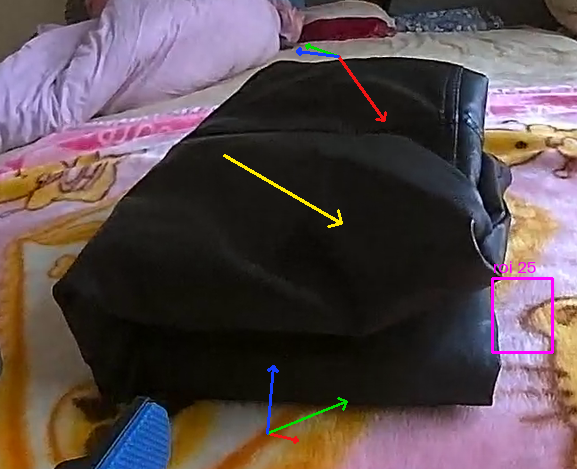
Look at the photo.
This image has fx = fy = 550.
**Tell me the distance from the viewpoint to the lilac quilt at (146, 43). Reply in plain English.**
Roughly 41.9in from the viewpoint.

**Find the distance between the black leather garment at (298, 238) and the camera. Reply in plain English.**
The black leather garment at (298, 238) sits about 8.7in away.

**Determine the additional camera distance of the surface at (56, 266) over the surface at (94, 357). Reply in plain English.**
Roughly 6.6in.

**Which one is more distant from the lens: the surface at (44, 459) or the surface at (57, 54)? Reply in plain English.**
That would be the surface at (57, 54).

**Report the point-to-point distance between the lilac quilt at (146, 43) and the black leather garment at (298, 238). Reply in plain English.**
Estimated: 38.7in.

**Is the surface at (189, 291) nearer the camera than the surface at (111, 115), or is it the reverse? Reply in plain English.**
The surface at (189, 291) is the nearer one.

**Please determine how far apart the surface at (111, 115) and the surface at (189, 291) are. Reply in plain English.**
Estimated: 38.9in.

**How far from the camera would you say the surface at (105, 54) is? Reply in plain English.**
Maybe 40.6in.

